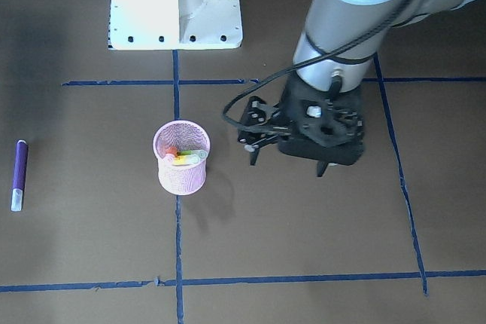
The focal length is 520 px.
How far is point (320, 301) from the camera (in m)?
0.832
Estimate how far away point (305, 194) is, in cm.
91.0
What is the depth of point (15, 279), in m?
0.824
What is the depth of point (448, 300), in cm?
84.4
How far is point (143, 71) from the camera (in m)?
1.003
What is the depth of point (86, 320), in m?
0.804
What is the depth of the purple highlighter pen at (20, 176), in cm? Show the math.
Edges: (15, 211), (24, 140)
Real size ~ 13.0 cm
Size in pixels = sqrt((24 - 15)**2 + (211 - 140)**2) = 72 px
Depth = focal length * real size / size in pixels = 520 * 13.0 / 72 = 93.9 cm
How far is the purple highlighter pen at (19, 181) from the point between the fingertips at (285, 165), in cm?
46.2
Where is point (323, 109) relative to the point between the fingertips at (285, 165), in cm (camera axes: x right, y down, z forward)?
2.1, -4.4, -14.6
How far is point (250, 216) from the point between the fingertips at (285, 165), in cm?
20.1
